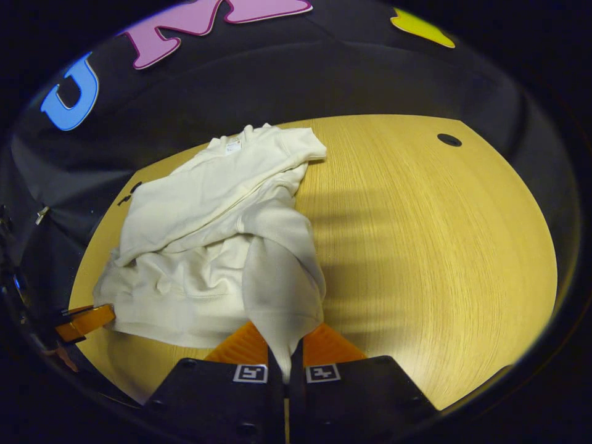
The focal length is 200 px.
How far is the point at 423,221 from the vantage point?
0.21m

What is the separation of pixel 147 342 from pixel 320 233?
296 mm

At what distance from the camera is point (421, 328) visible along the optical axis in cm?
13.5

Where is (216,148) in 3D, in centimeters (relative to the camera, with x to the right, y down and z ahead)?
(-18.7, -20.4, 41.9)

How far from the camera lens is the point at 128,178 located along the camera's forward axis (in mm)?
561

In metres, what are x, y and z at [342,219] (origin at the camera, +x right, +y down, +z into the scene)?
(0.057, -0.004, 0.237)

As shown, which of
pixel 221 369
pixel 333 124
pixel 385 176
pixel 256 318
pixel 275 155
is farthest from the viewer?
pixel 333 124

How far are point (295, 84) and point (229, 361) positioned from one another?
1.557ft

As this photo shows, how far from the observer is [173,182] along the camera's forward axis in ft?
1.07

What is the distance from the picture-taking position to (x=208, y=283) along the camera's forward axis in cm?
18.2

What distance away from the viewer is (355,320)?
0.16 metres

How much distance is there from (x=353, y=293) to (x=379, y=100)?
0.45m

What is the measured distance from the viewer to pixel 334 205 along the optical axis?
25.2 cm

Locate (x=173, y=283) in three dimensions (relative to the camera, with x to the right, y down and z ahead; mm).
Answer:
(-139, 80, 185)

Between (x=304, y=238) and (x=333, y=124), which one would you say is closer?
(x=304, y=238)

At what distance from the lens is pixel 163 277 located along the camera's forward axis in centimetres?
19.4

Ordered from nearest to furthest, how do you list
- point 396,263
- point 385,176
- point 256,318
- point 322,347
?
point 322,347
point 256,318
point 396,263
point 385,176

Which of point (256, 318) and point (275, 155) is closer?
point (256, 318)

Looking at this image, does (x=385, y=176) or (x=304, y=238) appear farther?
(x=385, y=176)

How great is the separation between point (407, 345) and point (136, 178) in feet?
2.75

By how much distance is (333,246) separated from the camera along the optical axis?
0.22 metres

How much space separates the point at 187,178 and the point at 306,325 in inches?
13.95

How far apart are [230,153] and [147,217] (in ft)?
0.74
